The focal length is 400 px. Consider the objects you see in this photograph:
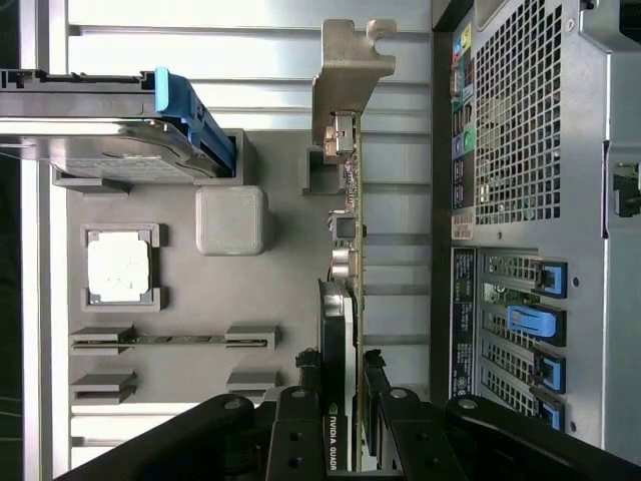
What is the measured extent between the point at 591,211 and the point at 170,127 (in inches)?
6.71

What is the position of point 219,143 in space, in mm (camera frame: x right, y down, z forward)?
(-57, -58, 226)

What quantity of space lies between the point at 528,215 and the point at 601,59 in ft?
0.241

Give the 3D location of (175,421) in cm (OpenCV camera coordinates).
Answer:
(-3.4, 4.1, 9.2)

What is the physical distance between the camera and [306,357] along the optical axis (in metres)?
0.146

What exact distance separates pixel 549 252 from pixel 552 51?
8.9cm

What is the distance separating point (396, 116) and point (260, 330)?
19.5 cm

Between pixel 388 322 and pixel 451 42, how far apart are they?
0.217 m

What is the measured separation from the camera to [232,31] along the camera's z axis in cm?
30.6

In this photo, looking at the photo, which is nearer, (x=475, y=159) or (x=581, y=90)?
(x=581, y=90)

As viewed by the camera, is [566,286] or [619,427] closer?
[619,427]

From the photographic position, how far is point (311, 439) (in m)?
0.083

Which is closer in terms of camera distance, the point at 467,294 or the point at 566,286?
the point at 566,286

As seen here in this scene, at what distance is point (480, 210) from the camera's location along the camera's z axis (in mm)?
249

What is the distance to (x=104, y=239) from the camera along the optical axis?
0.285 m

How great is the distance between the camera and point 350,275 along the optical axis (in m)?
0.156

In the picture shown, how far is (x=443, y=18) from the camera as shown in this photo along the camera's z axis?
27.7 cm

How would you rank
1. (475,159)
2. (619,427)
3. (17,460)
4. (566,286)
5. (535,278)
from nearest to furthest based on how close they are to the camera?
(619,427), (566,286), (535,278), (475,159), (17,460)

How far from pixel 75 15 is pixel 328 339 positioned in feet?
1.077

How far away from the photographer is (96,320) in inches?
11.84

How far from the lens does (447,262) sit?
0.296 m

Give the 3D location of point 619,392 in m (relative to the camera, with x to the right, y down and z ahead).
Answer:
(0.110, 0.054, 0.144)

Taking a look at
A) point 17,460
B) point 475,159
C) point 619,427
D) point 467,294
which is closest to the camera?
point 619,427
